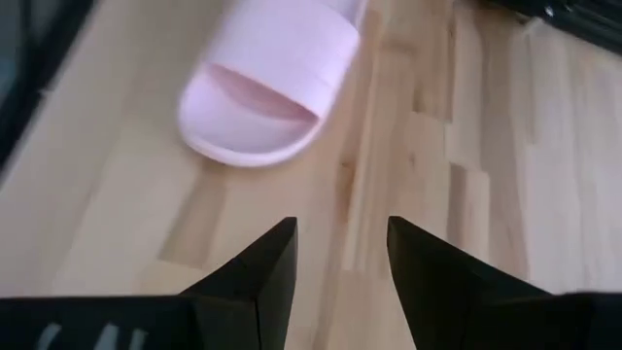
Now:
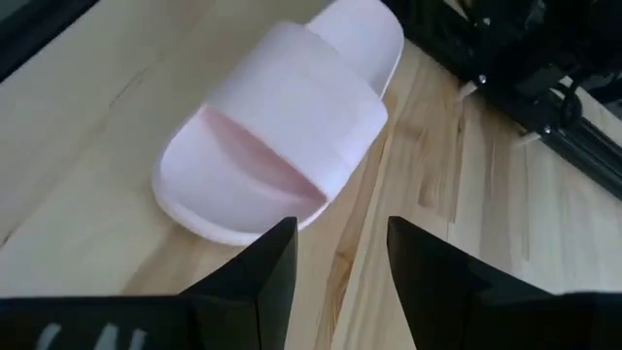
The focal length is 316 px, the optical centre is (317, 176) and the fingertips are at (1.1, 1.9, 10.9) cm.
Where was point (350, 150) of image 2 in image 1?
[329, 72]
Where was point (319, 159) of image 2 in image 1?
[305, 87]
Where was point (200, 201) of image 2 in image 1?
[218, 137]
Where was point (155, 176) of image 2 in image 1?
[180, 124]
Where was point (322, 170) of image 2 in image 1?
[309, 95]
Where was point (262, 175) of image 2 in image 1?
[265, 110]
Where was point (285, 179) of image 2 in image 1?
[281, 108]
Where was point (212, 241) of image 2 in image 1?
[233, 166]
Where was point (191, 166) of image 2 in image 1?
[206, 112]
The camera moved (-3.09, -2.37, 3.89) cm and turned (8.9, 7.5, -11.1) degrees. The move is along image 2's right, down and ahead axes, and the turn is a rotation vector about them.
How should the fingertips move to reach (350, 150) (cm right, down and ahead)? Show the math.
Same point in image 1: (329, 72)
Lens distortion: small
Corrected for the turn = (329, 72) rotated by (-8.9, -7.5, 11.1) degrees = (303, 124)
Parallax in x = 303 − 350 = -47 px
Pixels from centre = 303 − 317 = -14 px
Depth = (focal length × move right − pixels from centre × move ahead) ÷ parallax = (316 × (-3.09) − (-14) × 3.89) ÷ (-47) = (-976.44 − (-54.46)) ÷ (-47) = -921.98 ÷ (-47) = 19.6 cm
Right of the camera = (x − centre x) × depth ÷ focal length = (350 − 317) × 19.6 ÷ 316 = 2.0 cm
Down from the camera = (y − centre y) × depth ÷ focal length = (150 − 176) × 19.6 ÷ 316 = -1.6 cm
Offset = (right, down, depth) − fingertips = (2.0, -1.6, 19.6) − (1.1, 1.9, 10.9) = (0.9, -3.5, 8.7) cm
Between the fingers? no
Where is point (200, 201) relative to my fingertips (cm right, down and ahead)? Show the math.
Same point in image 1: (218, 137)
Lens distortion: small
Corrected for the turn = (218, 137) rotated by (-8.9, -7.5, 11.1) degrees = (177, 162)
Parallax in y = 162 − 201 = -39 px
Pixels from centre = 162 − 176 = -14 px
Depth = (focal length × move down − pixels from centre × move ahead) ÷ parallax = (316 × (-2.37) − (-14) × 3.89) ÷ (-39) = (-748.92 − (-54.46)) ÷ (-39) = -694.46 ÷ (-39) = 17.8 cm
Right of the camera = (x − centre x) × depth ÷ focal length = (200 − 317) × 17.8 ÷ 316 = -6.6 cm
Down from the camera = (y − centre y) × depth ÷ focal length = (201 − 176) × 17.8 ÷ 316 = 1.4 cm
Offset = (right, down, depth) − fingertips = (-6.6, 1.4, 17.8) − (1.1, 1.9, 10.9) = (-7.7, -0.5, 6.9) cm
Between the fingers? no
